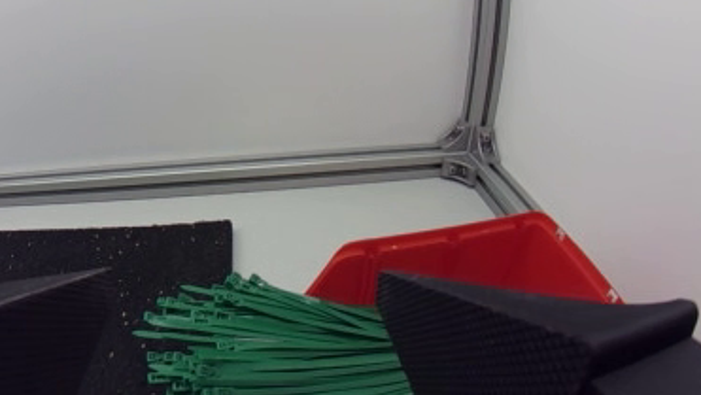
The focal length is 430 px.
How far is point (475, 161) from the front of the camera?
62.5 cm

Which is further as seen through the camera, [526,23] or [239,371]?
[526,23]

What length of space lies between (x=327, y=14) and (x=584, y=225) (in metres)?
0.412

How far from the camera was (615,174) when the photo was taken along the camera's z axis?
397 millimetres

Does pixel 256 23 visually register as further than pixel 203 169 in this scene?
No

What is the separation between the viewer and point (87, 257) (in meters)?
0.425

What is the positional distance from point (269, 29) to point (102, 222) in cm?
34.0

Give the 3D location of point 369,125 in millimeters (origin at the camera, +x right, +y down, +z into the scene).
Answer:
(29, -105, 632)

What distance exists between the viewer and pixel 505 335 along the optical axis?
0.063 meters

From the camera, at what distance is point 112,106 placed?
1.694 ft

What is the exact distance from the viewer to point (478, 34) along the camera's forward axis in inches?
22.24

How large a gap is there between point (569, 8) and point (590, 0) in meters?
0.037

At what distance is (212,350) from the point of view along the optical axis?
257 millimetres

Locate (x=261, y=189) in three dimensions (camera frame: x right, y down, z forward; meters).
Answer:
(-0.124, -0.010, 0.594)

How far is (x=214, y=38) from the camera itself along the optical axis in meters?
0.505

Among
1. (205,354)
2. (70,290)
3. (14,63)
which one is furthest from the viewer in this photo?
(14,63)

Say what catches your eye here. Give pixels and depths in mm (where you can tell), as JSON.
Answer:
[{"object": "green cable ties", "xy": [269, 371]}, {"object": "red box", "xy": [477, 256], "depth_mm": 362}]

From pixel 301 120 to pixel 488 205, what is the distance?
0.295 metres
